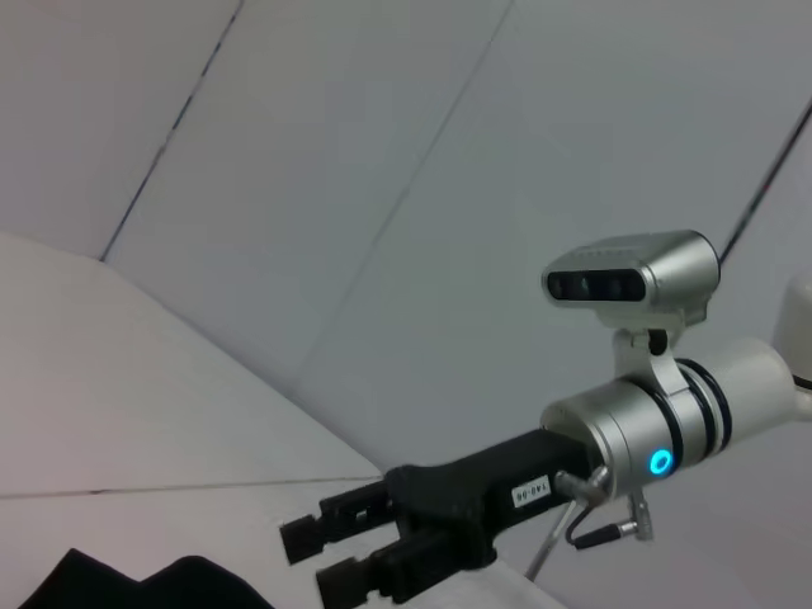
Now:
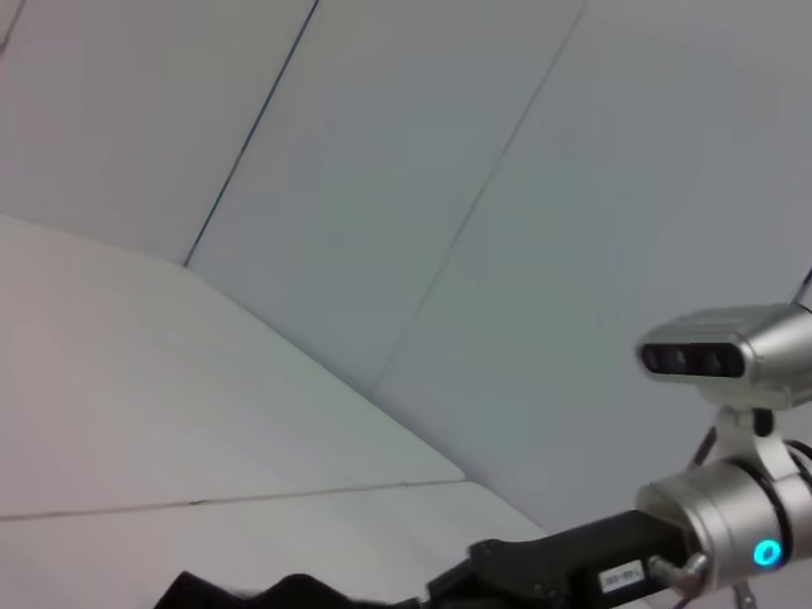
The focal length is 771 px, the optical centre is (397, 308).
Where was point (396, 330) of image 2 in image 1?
[316, 329]
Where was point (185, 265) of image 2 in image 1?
[102, 260]
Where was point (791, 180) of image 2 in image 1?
[691, 190]
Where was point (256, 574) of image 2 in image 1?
[155, 560]
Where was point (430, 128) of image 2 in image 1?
[353, 130]
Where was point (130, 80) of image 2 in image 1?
[45, 69]
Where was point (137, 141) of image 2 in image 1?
[52, 131]
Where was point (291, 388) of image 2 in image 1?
[206, 385]
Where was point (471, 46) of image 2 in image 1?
[394, 51]
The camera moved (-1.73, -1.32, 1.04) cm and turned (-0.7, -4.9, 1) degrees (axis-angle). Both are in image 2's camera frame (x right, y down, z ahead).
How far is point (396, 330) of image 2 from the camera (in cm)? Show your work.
In image 1: (316, 329)
Lens distortion: small
With the camera's turn undone = (316, 329) rotated by (0.7, 4.9, -1) degrees = (383, 320)
Shift in x = 383 - 396 = -13 px
Pixels from centre = 383 - 397 = -14 px
Depth = (focal length * move right - pixels from centre * move ahead) / shift = (771 * (-1.73) - (-14) * 1.04) / (-13) = (-1333.83 - (-14.56)) / (-13) = -1319.27 / (-13) = 101.5 cm
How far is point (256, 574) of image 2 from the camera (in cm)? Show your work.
In image 1: (155, 560)
Lens distortion: small
With the camera's turn undone = (155, 560) rotated by (0.7, 4.9, -1) degrees = (231, 548)
Shift in y = 548 - 574 = -26 px
Pixels from centre = 548 - 308 = 240 px
Depth = (focal length * move down - pixels from centre * move ahead) / shift = (771 * (-1.32) - 240 * 1.04) / (-26) = (-1017.72 - 249.6) / (-26) = -1267.32 / (-26) = 48.7 cm
